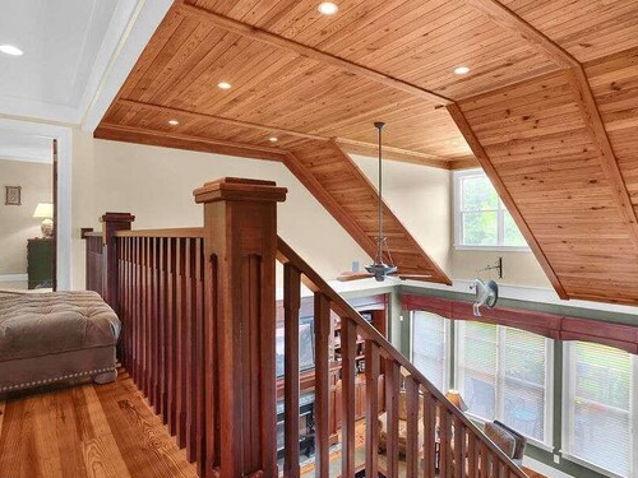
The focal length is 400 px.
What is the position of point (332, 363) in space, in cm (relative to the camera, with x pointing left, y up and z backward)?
(-22, -197, -629)

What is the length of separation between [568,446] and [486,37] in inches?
225

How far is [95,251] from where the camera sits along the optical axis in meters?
3.54

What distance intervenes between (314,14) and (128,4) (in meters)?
1.14

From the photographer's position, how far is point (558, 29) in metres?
2.28

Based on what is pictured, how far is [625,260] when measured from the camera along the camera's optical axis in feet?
13.9

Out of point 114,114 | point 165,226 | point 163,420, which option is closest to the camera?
point 163,420

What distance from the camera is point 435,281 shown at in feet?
23.3

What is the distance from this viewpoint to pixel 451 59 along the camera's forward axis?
2745 mm

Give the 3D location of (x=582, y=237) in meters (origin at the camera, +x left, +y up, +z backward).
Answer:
(-2.90, 0.01, -4.21)

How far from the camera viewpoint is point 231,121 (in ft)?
14.6

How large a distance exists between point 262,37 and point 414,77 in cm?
123

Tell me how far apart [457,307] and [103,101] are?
19.3ft

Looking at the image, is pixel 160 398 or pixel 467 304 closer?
pixel 160 398

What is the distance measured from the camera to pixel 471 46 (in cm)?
254

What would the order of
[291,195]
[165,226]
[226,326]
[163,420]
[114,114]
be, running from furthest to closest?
[291,195] → [165,226] → [114,114] → [163,420] → [226,326]

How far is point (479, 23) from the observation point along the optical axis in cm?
226

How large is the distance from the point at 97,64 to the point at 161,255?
2.47 meters

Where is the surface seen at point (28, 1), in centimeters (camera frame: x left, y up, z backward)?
(172, 141, -245)

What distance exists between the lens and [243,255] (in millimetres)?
1073

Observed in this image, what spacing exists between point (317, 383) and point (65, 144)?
4.39m

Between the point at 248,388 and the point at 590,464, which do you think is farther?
the point at 590,464

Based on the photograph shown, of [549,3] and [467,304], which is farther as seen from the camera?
[467,304]
